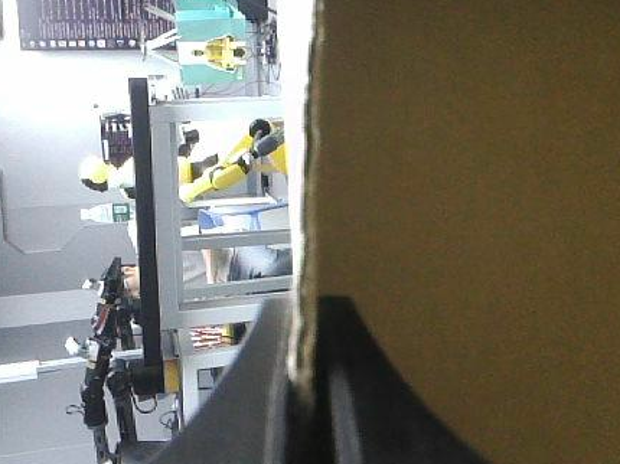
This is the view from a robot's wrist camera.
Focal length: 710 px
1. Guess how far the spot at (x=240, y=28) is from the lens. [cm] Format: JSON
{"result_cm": 285}
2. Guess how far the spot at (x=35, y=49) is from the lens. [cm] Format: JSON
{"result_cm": 420}
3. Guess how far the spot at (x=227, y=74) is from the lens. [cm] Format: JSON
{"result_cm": 292}
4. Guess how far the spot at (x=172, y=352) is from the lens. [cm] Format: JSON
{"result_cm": 189}
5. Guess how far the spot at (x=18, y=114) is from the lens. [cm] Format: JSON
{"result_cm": 430}
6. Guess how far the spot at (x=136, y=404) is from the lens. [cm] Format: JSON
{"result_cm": 204}
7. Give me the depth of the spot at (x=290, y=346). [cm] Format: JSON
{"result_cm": 10}
